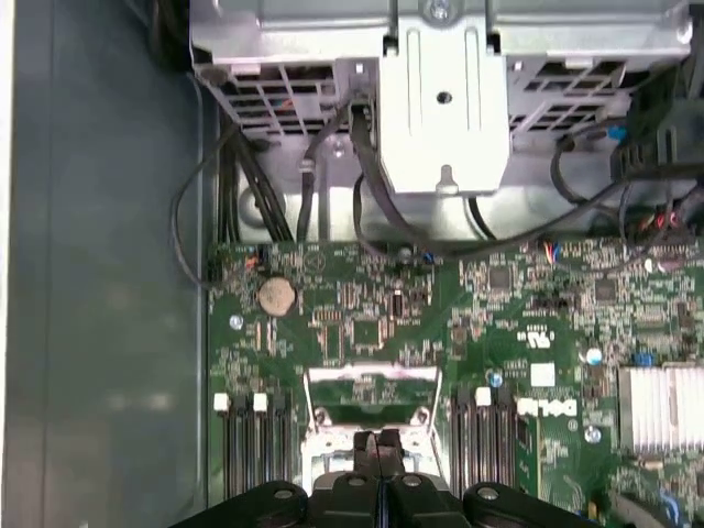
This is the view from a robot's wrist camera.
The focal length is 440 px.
[request] How far apart are the spot at 529,119 and the spot at 158,260 in real space, point to point in meters?
[reply] around 0.199 meters
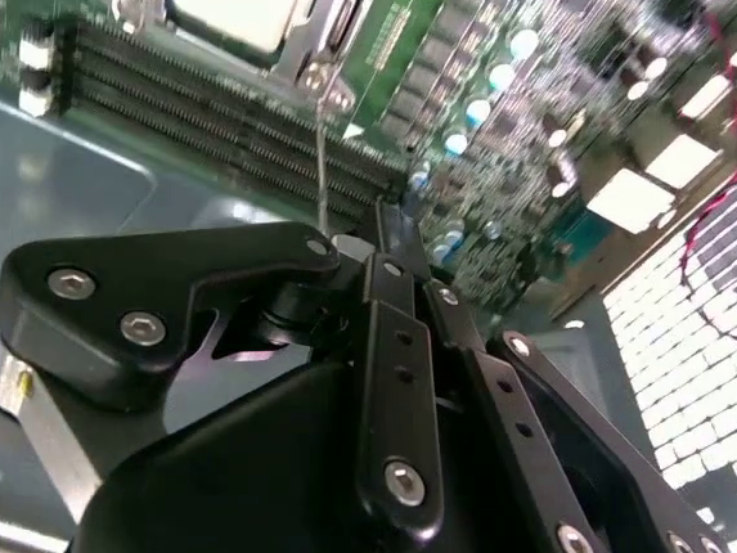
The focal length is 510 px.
[request] How far apart are the spot at 95,418 and the spot at 418,448 in real space, point to point in meters?
[reply] around 0.043 meters
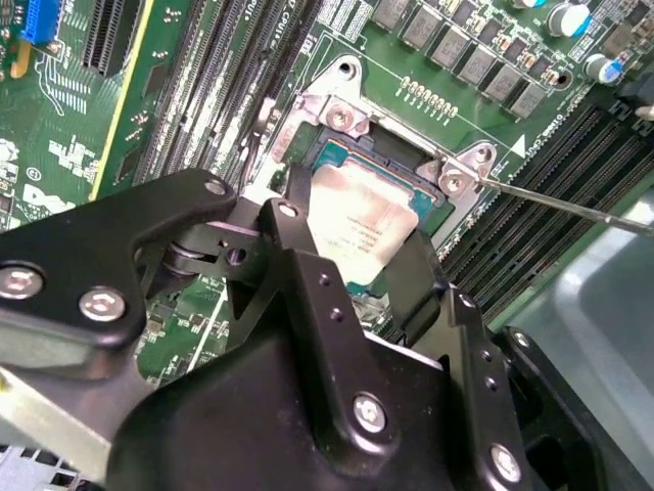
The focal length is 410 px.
[request] How far apart are the spot at 259,211 and the spot at 477,327 in real space, point to point in meters?
[reply] around 0.065 meters
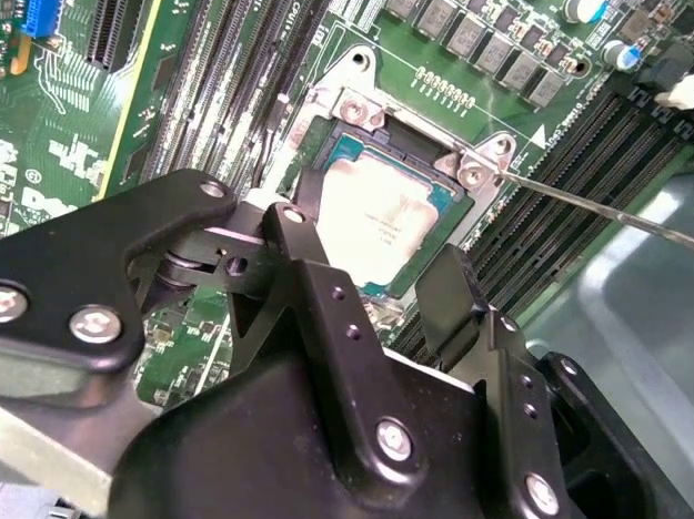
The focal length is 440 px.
[request] How far apart are the spot at 247,145 and the spot at 498,176 in real space, point to point in meters?
[reply] around 0.087 meters
